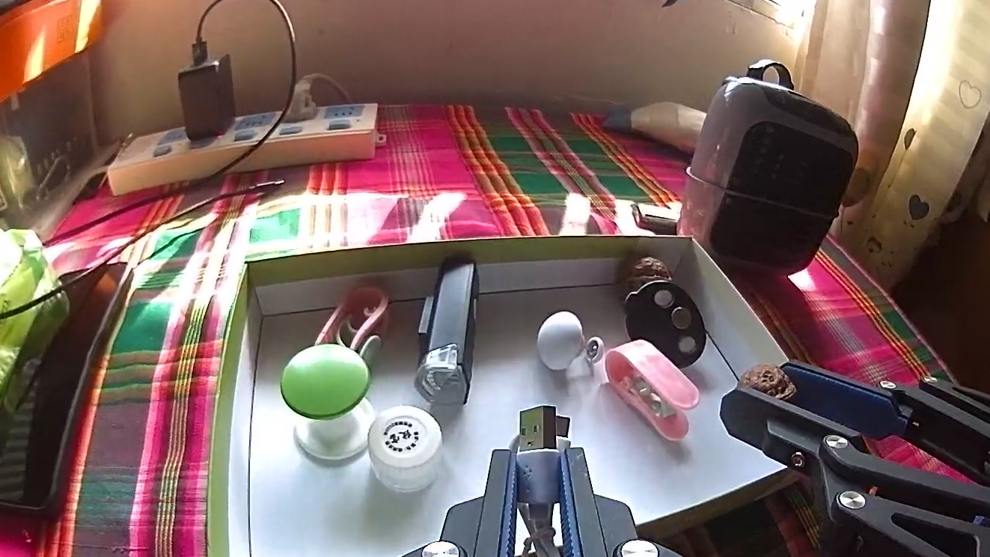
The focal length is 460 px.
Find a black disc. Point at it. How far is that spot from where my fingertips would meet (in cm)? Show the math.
Where the fingertips would meet: pixel (535, 465), depth ≈ 13.1 cm
Black disc: pixel (667, 323), depth ≈ 22.6 cm
Ahead = object depth - fingertip depth = 22.6 - 13.1 = 9.5 cm
Right of the fingertips ≈ 6.6 cm
Down from the fingertips ≈ -4.6 cm
Distance = √(ahead² + right² + down²) = √(9.5² + 6.6² + (-4.6)²) = 12.4 cm
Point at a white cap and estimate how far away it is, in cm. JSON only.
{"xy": [404, 447], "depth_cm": 15.5}
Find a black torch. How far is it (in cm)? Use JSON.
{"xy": [450, 330], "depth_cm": 18.5}
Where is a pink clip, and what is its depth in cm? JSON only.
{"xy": [648, 387], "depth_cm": 20.0}
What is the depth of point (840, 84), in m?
0.39
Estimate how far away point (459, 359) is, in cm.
17.4
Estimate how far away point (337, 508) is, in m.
0.15
